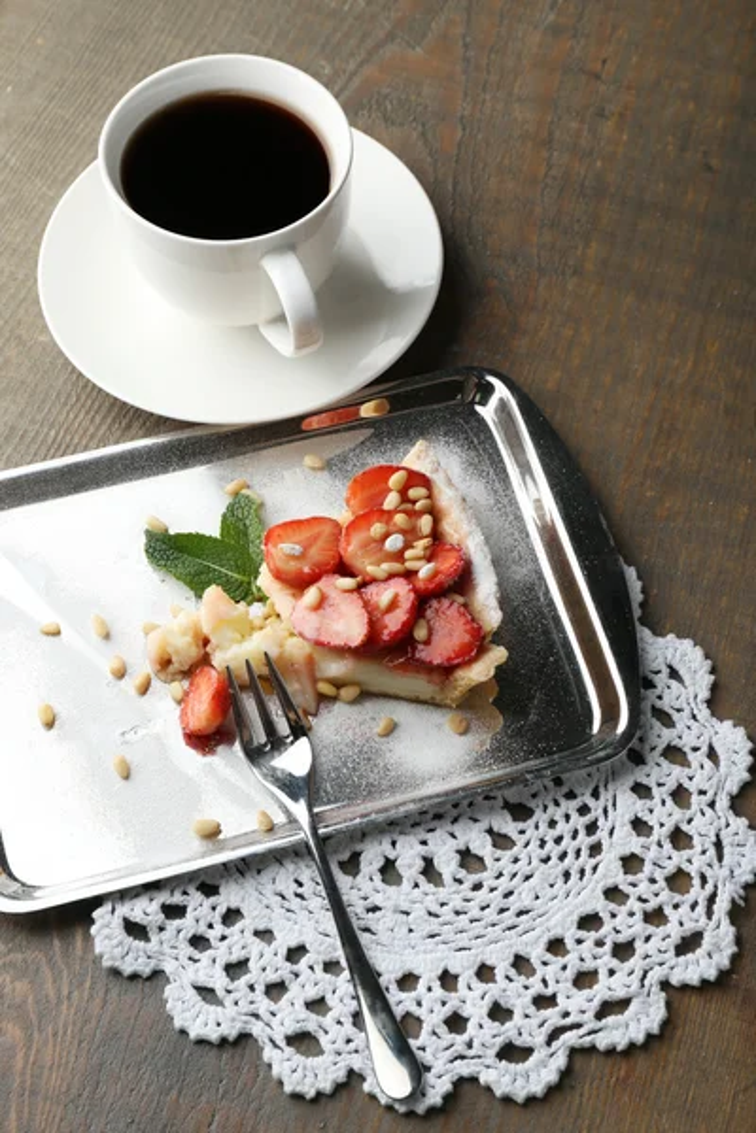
So how far away from us is pixel (520, 799) in this picture? 64.3 centimetres
What depth would a depth sensor at the camera report for the fork handle at pixel (367, 990)? 59.9 centimetres
Give an estimate of the distance between the fork handle at pixel (367, 990) and the silver fork at pixel (295, 799). 6.6 centimetres
In this picture, how far from the camera is the white saucer? 69.2 centimetres
